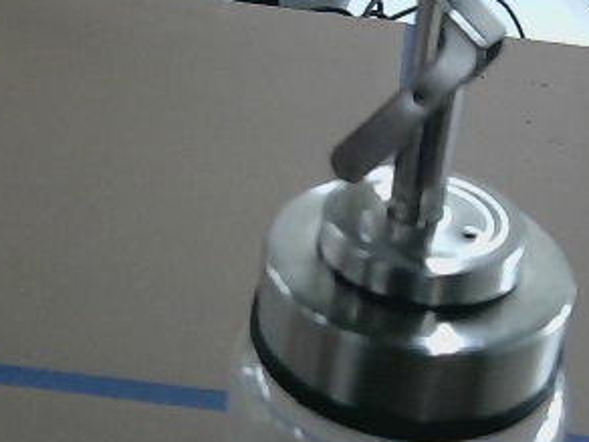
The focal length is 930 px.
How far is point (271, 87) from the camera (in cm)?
57.3
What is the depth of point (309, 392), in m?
0.14
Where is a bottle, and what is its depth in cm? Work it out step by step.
Pixel: (396, 390)
Endpoints: (251, 318), (561, 340)
Apparent span = sqrt((561 - 251)**2 + (340 - 318)**2) = 311 px
True span ~ 4.9 cm
Depth = focal length * true span / apparent span = 930 * 4.9 / 311 = 14.7 cm
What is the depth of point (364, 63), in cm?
61.8
